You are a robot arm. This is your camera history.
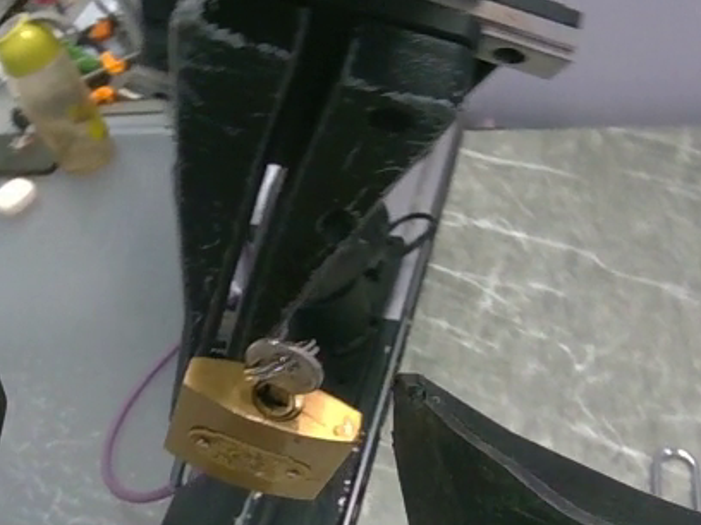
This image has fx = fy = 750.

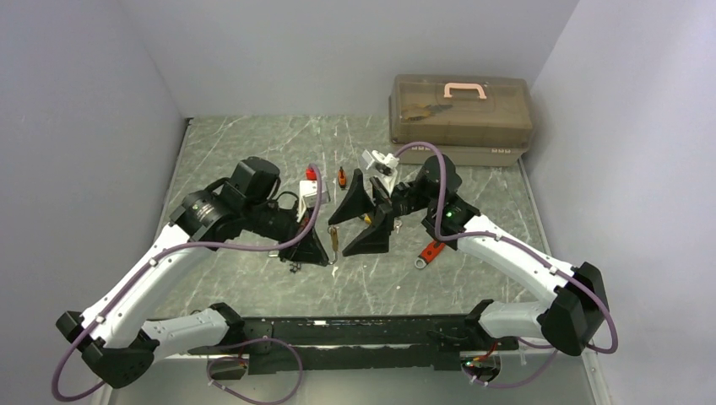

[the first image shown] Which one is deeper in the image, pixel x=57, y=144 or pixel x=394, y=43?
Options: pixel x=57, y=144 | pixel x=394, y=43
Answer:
pixel x=57, y=144
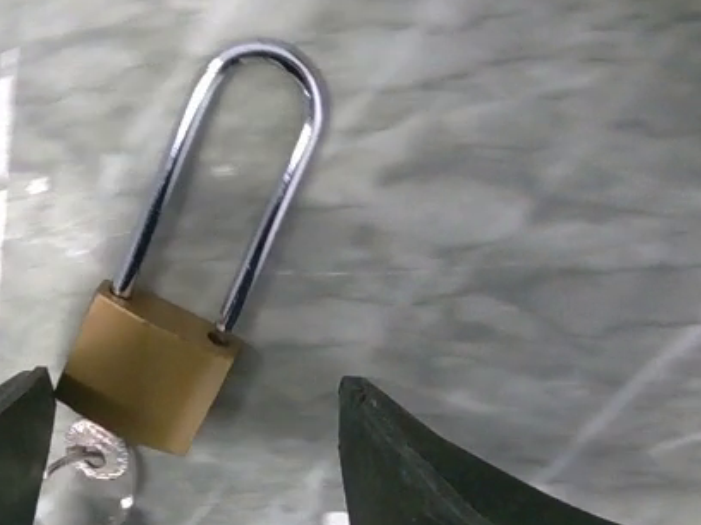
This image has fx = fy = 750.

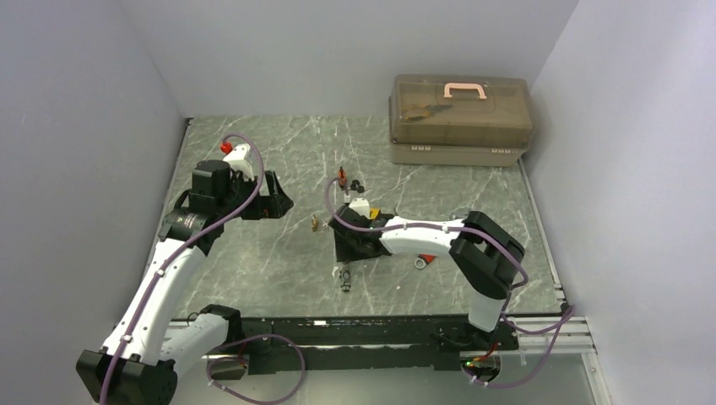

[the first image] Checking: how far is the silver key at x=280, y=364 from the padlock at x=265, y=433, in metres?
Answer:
0.014 meters
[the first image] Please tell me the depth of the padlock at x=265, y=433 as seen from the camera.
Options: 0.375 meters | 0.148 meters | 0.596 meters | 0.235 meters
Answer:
0.148 meters
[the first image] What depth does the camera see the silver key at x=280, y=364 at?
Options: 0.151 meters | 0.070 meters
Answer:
0.151 meters
